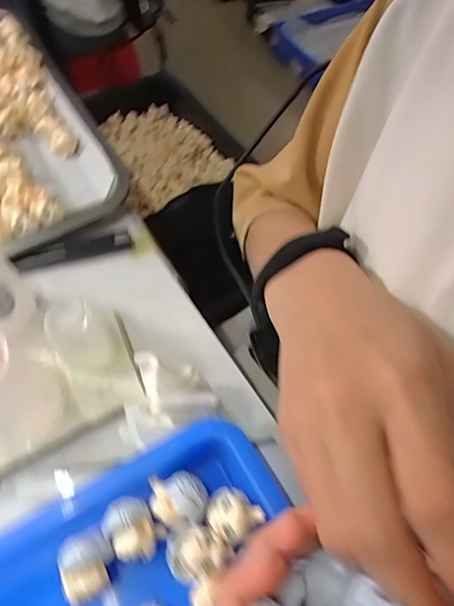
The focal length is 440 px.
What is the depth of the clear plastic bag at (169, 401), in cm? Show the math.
Edge pixels: (124, 408), (220, 408)
Actual size: about 5.4 cm
Apparent size = 220 - 124 = 96 px
Distance = focal length * actual size / apparent size = 440 * 5.4 / 96 = 24.8 cm
